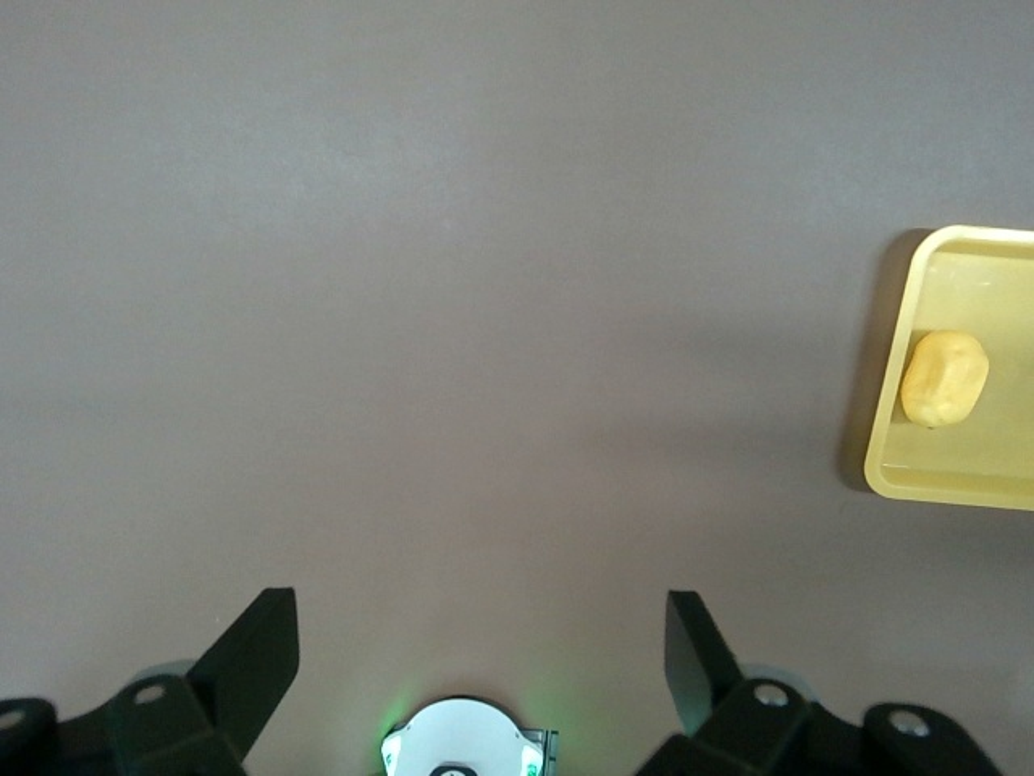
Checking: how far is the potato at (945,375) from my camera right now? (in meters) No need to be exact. The z-distance from the camera to the potato at (945,375) is 0.57 meters.
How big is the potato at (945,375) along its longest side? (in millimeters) The length of the potato at (945,375) is about 92 millimeters.
